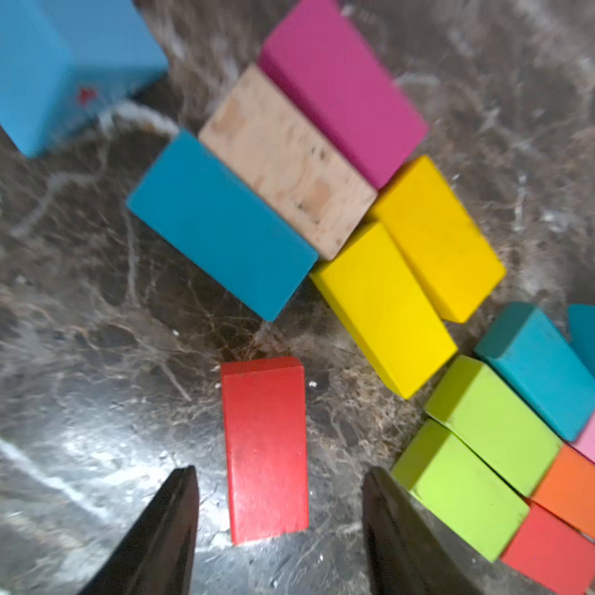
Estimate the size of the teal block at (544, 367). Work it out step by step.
True size ≈ 6.3 cm
Edges: (496, 320), (591, 414)
Size in the image = √((591 − 496)² + (414 − 320)²) = 134 px
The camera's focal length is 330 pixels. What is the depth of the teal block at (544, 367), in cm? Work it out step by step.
Depth = focal length × true size / size in the image = 330 × 6.3 / 134 = 15.5 cm
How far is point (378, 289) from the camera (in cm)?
12.5
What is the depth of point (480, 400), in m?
0.140
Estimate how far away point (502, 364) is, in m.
0.142
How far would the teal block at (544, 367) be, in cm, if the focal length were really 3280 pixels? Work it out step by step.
Depth = focal length × true size / size in the image = 3280 × 6.3 / 134 = 154.2 cm
